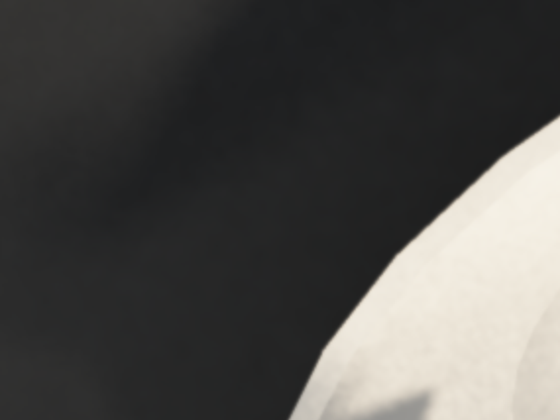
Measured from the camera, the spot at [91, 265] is 13.3 centimetres away.
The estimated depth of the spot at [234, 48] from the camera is 11.6 centimetres.
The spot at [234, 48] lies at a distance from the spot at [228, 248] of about 2.7 centimetres.
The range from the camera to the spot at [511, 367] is 14.6 centimetres.
